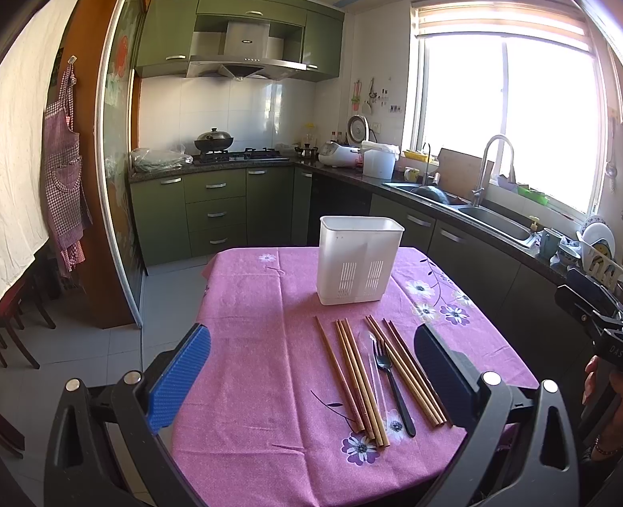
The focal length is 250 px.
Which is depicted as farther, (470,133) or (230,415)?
(470,133)

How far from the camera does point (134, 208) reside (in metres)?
1.363

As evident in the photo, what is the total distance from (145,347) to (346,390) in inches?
50.13

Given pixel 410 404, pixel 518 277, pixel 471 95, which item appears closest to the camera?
pixel 410 404

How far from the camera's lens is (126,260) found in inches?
45.66

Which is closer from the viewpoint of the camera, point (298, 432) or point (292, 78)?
point (298, 432)

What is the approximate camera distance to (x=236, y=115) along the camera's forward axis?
6.337 feet

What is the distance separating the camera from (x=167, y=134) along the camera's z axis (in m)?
1.675

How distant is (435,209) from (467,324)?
60.7 cm

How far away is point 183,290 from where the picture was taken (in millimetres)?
1540

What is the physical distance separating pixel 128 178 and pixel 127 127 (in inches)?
16.85

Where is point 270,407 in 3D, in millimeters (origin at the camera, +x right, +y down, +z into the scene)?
(-52, 193, 263)

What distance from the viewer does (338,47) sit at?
5.507 feet

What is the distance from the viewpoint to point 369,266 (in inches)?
16.86

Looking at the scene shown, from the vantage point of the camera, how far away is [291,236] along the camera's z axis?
85.23 inches

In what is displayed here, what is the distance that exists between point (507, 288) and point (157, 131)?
251.0cm

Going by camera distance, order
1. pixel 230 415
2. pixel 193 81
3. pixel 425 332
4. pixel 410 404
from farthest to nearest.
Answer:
pixel 193 81 > pixel 410 404 > pixel 230 415 > pixel 425 332

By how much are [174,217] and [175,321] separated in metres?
0.745

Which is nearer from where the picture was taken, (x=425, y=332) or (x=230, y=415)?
(x=425, y=332)

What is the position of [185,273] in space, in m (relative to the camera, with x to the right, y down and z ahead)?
(-0.971, 0.152, 1.716)

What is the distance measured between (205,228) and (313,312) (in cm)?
155.5

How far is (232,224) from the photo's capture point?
72.36 inches

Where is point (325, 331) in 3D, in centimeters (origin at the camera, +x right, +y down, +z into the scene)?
(2.3, 13.0, 39.6)
